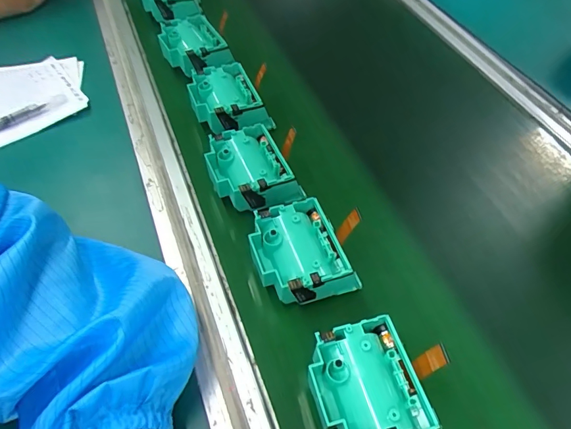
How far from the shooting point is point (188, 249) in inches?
14.26

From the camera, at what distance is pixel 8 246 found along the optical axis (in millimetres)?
253

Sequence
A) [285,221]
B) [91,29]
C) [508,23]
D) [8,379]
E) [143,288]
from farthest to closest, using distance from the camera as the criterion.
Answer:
[508,23]
[91,29]
[285,221]
[143,288]
[8,379]

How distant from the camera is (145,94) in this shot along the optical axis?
502 mm

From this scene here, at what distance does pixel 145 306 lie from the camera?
10.42 inches

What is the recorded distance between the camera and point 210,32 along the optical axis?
527mm

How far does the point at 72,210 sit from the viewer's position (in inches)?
16.17

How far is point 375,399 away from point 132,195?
277 mm

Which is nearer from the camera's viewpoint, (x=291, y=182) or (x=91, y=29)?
(x=291, y=182)

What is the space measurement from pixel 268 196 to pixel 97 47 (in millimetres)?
363

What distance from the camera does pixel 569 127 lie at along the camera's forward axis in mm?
497

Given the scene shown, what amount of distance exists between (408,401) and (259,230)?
16.1 centimetres

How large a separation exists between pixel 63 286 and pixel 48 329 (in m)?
0.029

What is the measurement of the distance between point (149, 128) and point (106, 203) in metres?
0.097

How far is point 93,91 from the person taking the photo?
1.599 ft

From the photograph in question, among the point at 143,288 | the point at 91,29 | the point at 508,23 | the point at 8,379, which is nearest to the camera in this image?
the point at 8,379

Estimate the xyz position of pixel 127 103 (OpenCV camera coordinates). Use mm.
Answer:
(-181, -127, 481)

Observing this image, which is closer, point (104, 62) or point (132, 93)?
point (132, 93)

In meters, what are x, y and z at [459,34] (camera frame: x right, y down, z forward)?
(0.239, -0.247, 0.578)

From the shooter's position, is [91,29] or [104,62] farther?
[91,29]

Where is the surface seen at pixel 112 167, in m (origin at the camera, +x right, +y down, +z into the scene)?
(-0.170, -0.047, 0.413)

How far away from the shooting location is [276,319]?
37.8cm

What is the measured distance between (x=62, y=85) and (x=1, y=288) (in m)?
0.337
